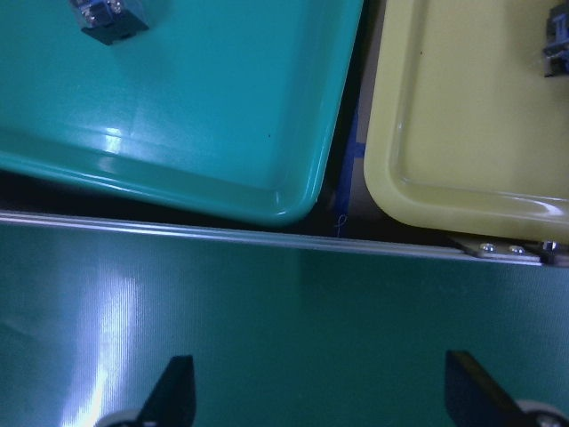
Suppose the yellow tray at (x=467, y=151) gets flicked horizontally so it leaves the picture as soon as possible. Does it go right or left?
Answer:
Right.
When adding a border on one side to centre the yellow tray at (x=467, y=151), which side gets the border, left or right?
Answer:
Right.
